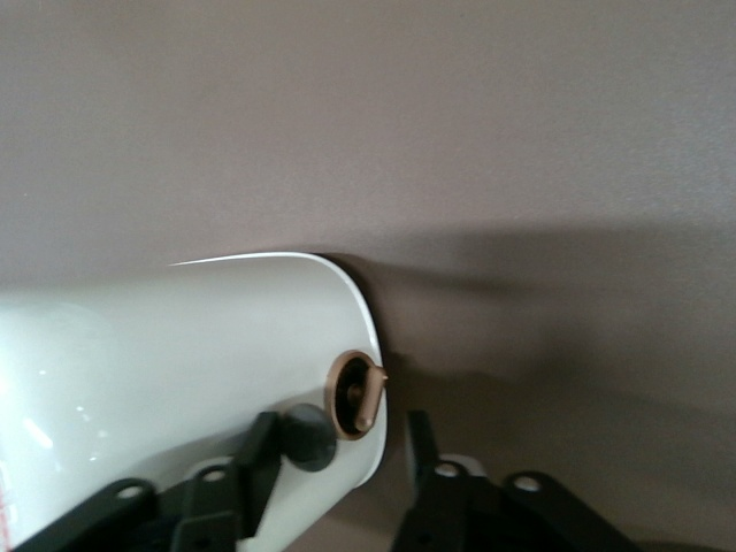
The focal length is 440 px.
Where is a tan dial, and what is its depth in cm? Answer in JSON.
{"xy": [357, 392], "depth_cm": 19.6}
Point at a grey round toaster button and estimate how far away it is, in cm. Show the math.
Location: (308, 437)
Edges: (309, 404), (309, 472)
Size in the image = 472 - 404 = 68 px
Actual size ≈ 2.4 cm
Depth = focal length · actual size / size in the image = 440 · 2.4 / 68 = 15.5 cm
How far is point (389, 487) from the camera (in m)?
0.249
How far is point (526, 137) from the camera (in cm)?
19.2
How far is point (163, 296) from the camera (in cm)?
14.9
